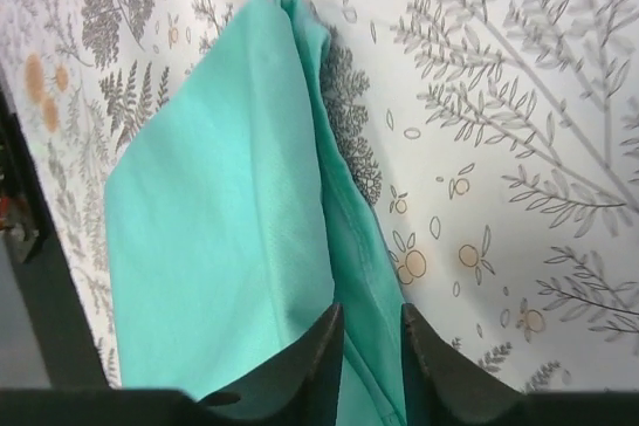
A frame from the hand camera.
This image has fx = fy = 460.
In this photo, is the gripper on the right or the left side of the fern-patterned cloth at (540,124)?
left
Which sideways direction, as seen in the image, moves the gripper toward the teal cloth at (242,229)?
left
On screen, must the fern-patterned cloth at (540,124) move down or up to reach the teal cloth at (242,229)?
down
